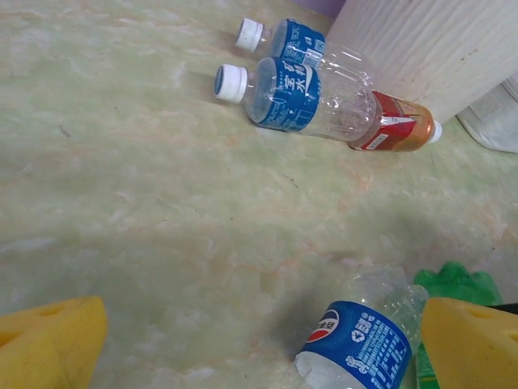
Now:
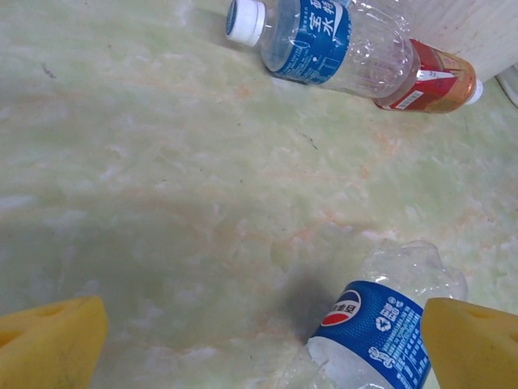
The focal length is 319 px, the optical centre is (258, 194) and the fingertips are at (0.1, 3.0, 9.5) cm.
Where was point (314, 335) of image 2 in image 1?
[300, 351]
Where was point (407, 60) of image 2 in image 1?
[371, 109]
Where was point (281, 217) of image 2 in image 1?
[268, 249]
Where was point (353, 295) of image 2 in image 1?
[332, 314]
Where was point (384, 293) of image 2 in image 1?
[358, 310]
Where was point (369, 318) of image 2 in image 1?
[346, 331]
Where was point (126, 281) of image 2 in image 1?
[133, 310]
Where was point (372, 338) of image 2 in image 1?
[348, 348]
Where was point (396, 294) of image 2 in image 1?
[369, 310]
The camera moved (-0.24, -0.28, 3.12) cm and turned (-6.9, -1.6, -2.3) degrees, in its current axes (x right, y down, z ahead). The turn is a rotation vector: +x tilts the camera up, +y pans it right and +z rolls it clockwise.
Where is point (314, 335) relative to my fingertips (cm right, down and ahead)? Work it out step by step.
In image 1: (300, 351)
Lens distortion: small
With the camera's turn undone = (300, 351) rotated by (6.9, 1.6, 2.3) degrees = (301, 308)
Disparity in y = 308 - 335 = -27 px
Pixels from centre = 308 - 194 = 114 px
Depth = (focal length * move down - pixels from centre * move ahead) / disparity = (319 * (-0.28) - 114 * 3.12) / (-27) = (-89.32 - 355.68) / (-27) = -445 / (-27) = 16.5 cm
Right of the camera = (x - centre x) * depth / focal length = (314 - 258) * 16.5 / 319 = 2.9 cm
Down from the camera = (y - centre y) * depth / focal length = (335 - 194) * 16.5 / 319 = 7.3 cm
Offset = (right, down, depth) - fingertips = (2.9, 7.3, 16.5) - (0.1, 3.0, 9.5) = (2.8, 4.3, 7.0) cm
If I closed now, would that point be between the fingertips? no
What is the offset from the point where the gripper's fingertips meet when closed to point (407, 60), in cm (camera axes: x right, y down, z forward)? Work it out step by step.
In image 1: (371, 109)
Lens distortion: small
With the camera's turn undone = (371, 109) rotated by (6.9, 1.6, 2.3) degrees = (390, 70)
Disparity in x = 390 - 407 = -17 px
Pixels from centre = 390 - 258 = 132 px
Depth = (focal length * move right - pixels from centre * move ahead) / disparity = (319 * (-0.24) - 132 * 3.12) / (-17) = (-76.56 - 411.84) / (-17) = -488.4 / (-17) = 28.7 cm
Right of the camera ≈ 13.6 cm
Down from the camera ≈ -12.2 cm
Offset = (right, down, depth) - fingertips = (13.6, -12.2, 28.7) - (0.1, 3.0, 9.5) = (13.5, -15.2, 19.2) cm
If I closed now, would that point be between the fingertips? no
